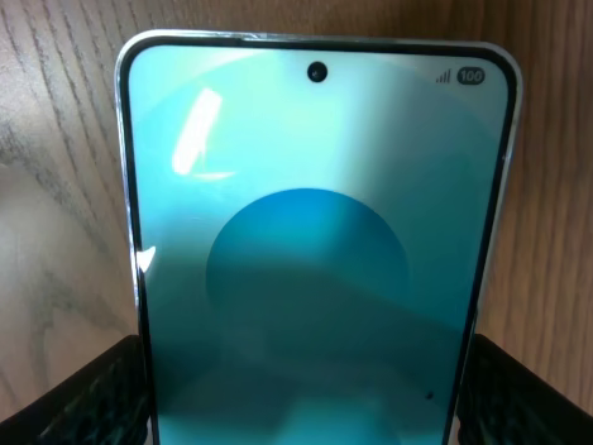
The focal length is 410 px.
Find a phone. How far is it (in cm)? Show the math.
Position in the image: (316, 147)
Endpoints: (130, 237), (491, 237)
Apparent size = 491 - 130 = 361 px
Actual size ≈ 6.9 cm
Distance = focal length × actual size / apparent size = 410 × 6.9 / 361 = 7.8 cm
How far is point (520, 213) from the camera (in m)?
0.231
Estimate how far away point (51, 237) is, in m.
0.192
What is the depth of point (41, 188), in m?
0.183
